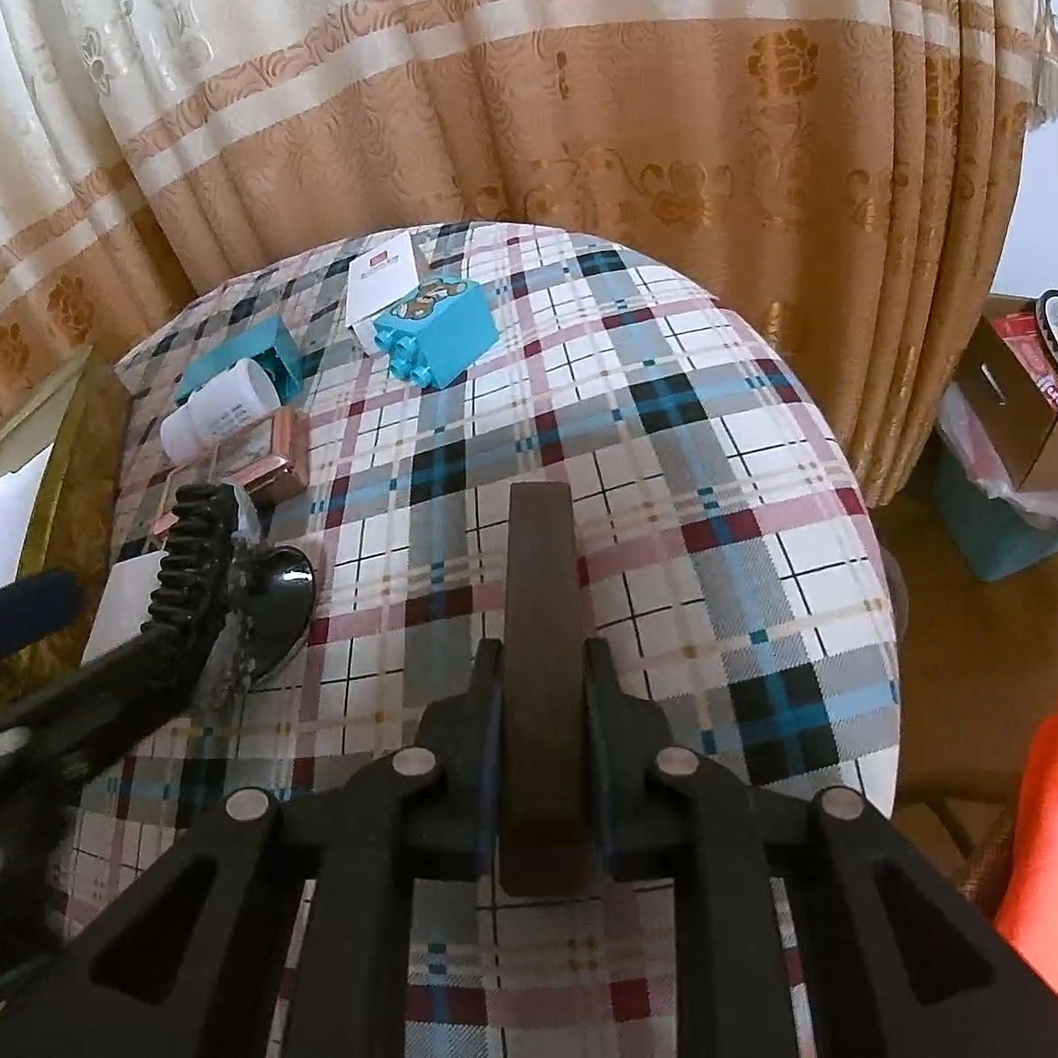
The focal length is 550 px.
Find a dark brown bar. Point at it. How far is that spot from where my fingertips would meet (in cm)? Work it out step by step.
Where the fingertips would meet: at (542, 664), depth ≈ 12.9 cm
Dark brown bar: at (543, 650), depth ≈ 10.7 cm
Ahead = object depth - fingertip depth = 10.7 - 12.9 = -2.2 cm
Right of the fingertips ≈ 0.0 cm
Down from the fingertips ≈ -0.9 cm
Total distance = √(ahead² + right² + down²) = √((-2.2)² + 0.0² + (-0.9)²) = 2.4 cm
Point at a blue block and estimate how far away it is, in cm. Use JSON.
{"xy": [434, 333], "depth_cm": 20.8}
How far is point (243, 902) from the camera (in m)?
0.047
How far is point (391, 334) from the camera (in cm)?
21.2
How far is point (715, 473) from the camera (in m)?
0.154
